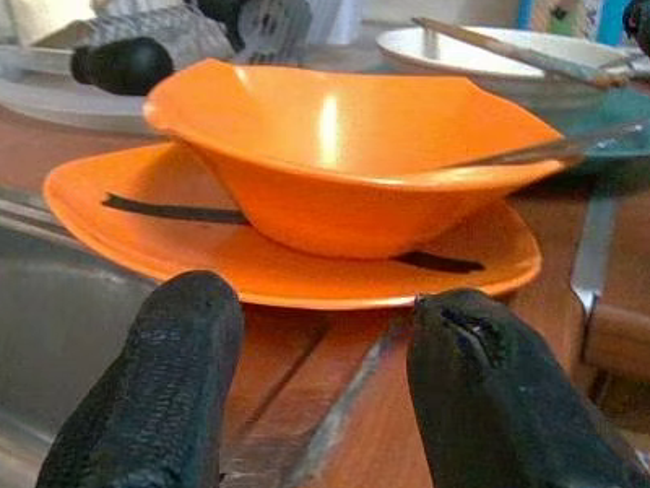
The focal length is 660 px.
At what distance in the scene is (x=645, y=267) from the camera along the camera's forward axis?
337 millimetres

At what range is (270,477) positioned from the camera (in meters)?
0.186

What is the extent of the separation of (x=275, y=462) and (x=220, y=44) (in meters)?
0.469

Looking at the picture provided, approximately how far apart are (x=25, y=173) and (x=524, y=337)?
37.5 cm

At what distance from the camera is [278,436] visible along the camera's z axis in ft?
0.659

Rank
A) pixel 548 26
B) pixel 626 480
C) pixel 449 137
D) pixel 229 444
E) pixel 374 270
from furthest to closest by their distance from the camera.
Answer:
pixel 548 26
pixel 449 137
pixel 374 270
pixel 229 444
pixel 626 480

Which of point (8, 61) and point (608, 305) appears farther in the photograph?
point (8, 61)

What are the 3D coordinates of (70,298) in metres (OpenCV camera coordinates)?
(-0.125, 0.027, 0.310)

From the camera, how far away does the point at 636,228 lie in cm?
37.6

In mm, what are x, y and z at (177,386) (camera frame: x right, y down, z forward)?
(-16, 15, 68)

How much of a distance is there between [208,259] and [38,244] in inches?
4.11

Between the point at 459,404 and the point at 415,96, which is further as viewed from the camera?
the point at 415,96

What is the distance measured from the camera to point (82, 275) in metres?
0.301

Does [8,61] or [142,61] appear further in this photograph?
[8,61]

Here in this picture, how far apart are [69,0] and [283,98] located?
0.274 metres

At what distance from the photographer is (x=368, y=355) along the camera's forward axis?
0.240 m

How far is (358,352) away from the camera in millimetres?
241

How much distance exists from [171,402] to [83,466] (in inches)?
0.41

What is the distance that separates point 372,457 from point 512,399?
0.143 m

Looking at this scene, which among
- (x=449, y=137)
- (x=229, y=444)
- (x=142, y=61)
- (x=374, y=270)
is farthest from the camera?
(x=142, y=61)

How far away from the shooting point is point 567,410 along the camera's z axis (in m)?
0.071

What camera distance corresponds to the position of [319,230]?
25.9cm

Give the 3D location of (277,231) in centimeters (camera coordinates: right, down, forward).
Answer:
(-2.1, -0.4, 27.3)
